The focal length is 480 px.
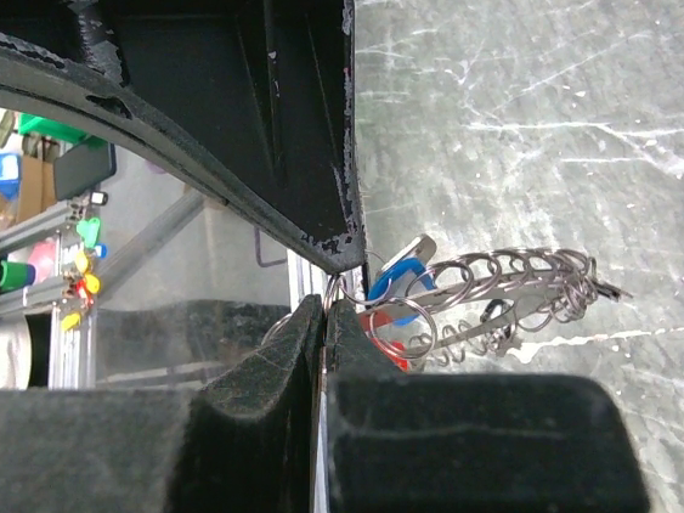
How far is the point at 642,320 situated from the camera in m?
0.34

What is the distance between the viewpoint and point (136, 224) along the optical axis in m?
0.69

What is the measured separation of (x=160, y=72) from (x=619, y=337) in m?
0.35

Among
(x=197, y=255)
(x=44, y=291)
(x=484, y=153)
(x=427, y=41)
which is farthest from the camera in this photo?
(x=44, y=291)

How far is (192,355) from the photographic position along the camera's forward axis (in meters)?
0.59

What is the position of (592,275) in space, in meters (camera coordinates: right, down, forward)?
(0.186, 0.014, 0.352)

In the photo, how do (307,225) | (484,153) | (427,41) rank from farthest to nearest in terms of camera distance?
(427,41)
(484,153)
(307,225)

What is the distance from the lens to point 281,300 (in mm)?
523

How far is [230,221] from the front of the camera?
0.58 m

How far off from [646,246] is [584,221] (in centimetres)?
4.6

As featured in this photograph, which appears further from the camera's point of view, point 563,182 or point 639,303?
point 563,182

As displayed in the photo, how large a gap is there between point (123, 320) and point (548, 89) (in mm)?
605

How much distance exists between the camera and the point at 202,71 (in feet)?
0.38

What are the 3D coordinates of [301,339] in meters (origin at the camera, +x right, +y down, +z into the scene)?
(-0.009, 0.018, 0.104)

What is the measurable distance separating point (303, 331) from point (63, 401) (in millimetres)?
77

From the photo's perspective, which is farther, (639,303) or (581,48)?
(581,48)

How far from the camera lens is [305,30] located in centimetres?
13.2

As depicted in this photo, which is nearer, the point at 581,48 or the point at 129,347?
the point at 581,48

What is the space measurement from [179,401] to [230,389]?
0.147 ft

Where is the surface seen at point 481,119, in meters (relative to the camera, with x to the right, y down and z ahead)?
(0.125, -0.122, 0.423)

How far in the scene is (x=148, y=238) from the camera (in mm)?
669

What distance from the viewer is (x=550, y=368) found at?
0.36 meters

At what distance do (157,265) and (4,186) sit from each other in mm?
2166
